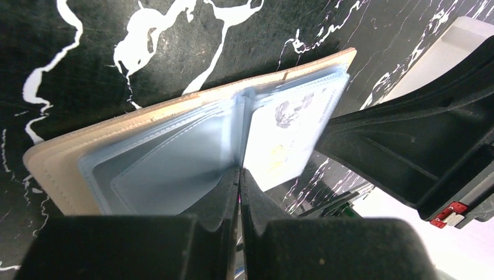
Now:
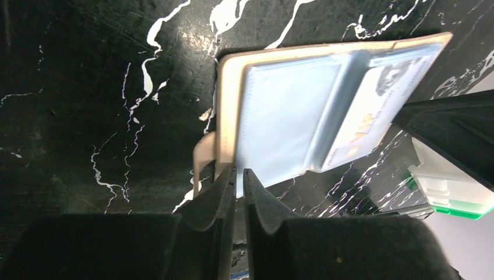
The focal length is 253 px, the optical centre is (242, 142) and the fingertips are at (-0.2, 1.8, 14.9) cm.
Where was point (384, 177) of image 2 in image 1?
[335, 168]
